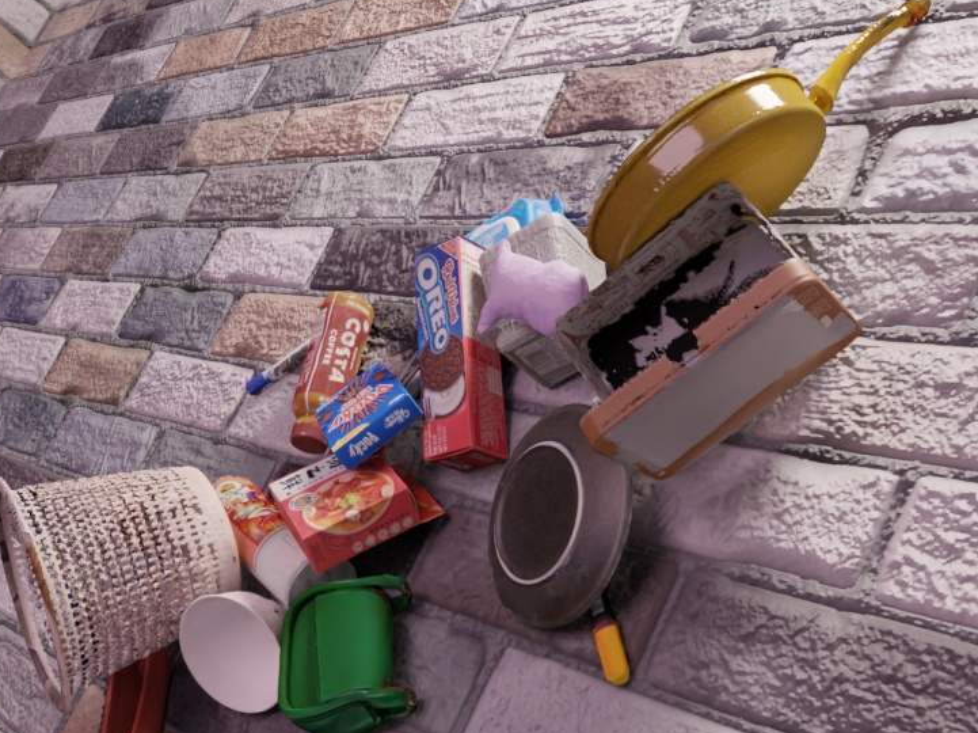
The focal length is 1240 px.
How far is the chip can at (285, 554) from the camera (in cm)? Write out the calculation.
Opposite edges: (219, 477), (341, 580)
Real size across the view ≈ 15.3 cm
Size in pixels = √((341 - 219)² + (580 - 477)²) = 160 px
Distance from the camera = focal length × real size / size in pixels = 1240 × 15.3 / 160 = 118.6 cm
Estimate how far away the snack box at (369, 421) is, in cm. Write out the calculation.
Opposite edges: (324, 437), (416, 364)
Real size across the view ≈ 10.9 cm
Size in pixels = √((416 - 324)² + (437 - 364)²) = 117 px
Distance from the camera = focal length × real size / size in pixels = 1240 × 10.9 / 117 = 115.5 cm
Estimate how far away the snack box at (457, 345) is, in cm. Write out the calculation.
Opposite edges: (455, 236), (467, 470)
Real size across the view ≈ 21.2 cm
Size in pixels = √((467 - 455)² + (470 - 236)²) = 234 px
Distance from the camera = focal length × real size / size in pixels = 1240 × 21.2 / 234 = 112.3 cm
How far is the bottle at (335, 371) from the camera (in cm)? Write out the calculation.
Opposite edges: (354, 292), (301, 452)
Real size across the view ≈ 17.5 cm
Size in pixels = √((354 - 301)² + (452 - 292)²) = 169 px
Distance from the camera = focal length × real size / size in pixels = 1240 × 17.5 / 169 = 128.4 cm
